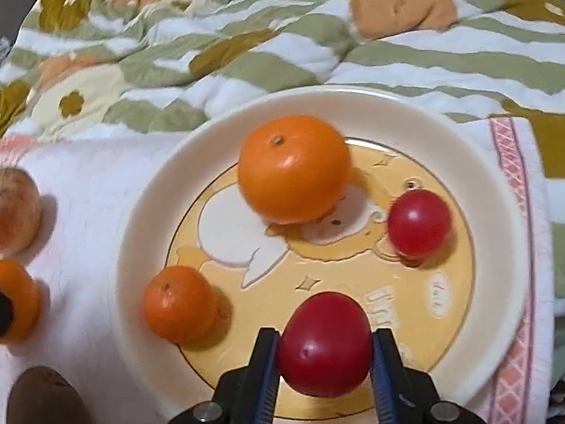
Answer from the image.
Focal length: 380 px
Operator: For a viewer looking at a mirror reflection of this photo, which item sits on the right-hand side, the apple or the red cherry tomato near (325, 345)?
Robot: The apple
Operator: In a left-to-right mirrored copy of this picture, which half holds the apple: right or left?
Robot: Right
Operator: Would the part of the cream duck-print plate near (138, 258) survive a crop that discards the left half of the image?
Robot: No
Operator: Reading across the image the way English is read, which one comes later, the small mandarin near (178, 302) or the red cherry tomato near (325, 345)?
Robot: The red cherry tomato
Operator: Would an on-camera flash light the apple less strongly than the red cherry tomato near (325, 345)?
Robot: Yes
